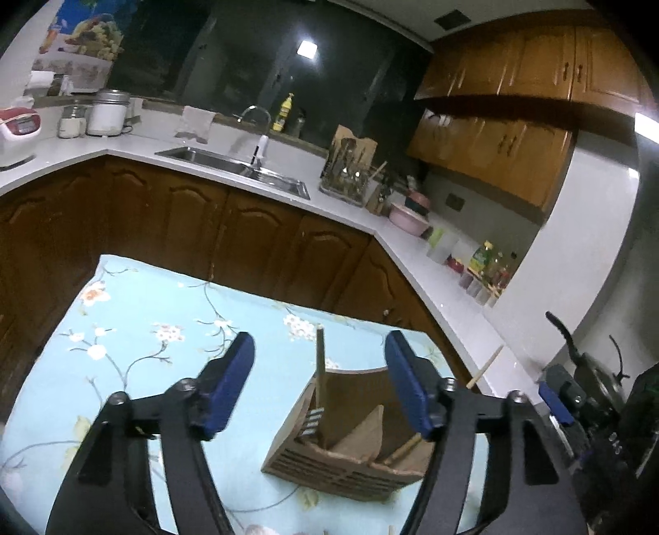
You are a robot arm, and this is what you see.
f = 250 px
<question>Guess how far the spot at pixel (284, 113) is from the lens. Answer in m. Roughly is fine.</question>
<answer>1.34 m</answer>
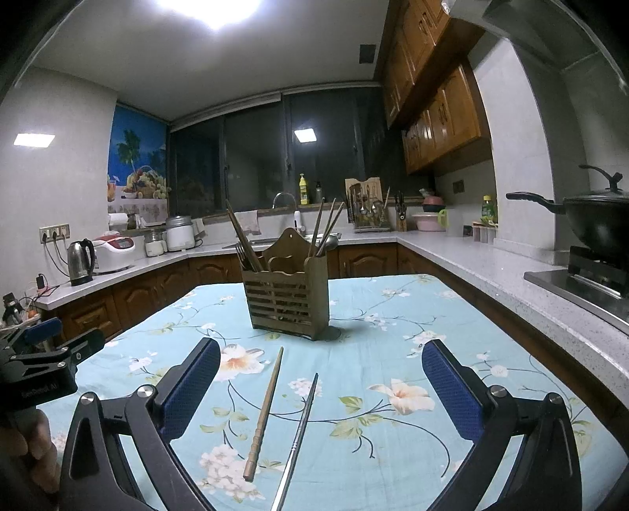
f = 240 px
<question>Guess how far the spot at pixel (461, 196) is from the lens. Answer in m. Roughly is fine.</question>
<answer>1.46 m</answer>
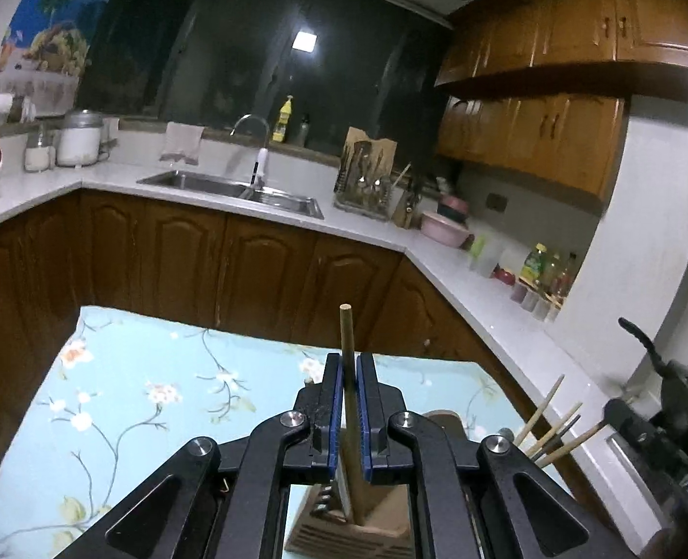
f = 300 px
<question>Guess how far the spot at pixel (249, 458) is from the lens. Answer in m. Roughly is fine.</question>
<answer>0.06 m</answer>
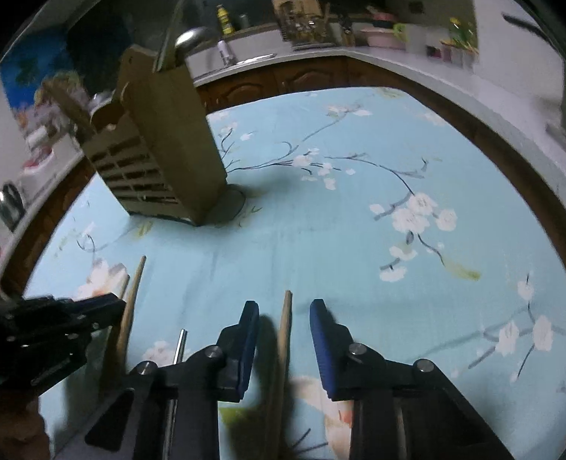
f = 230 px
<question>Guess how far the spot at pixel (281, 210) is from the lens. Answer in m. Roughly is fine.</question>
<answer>0.19 m</answer>
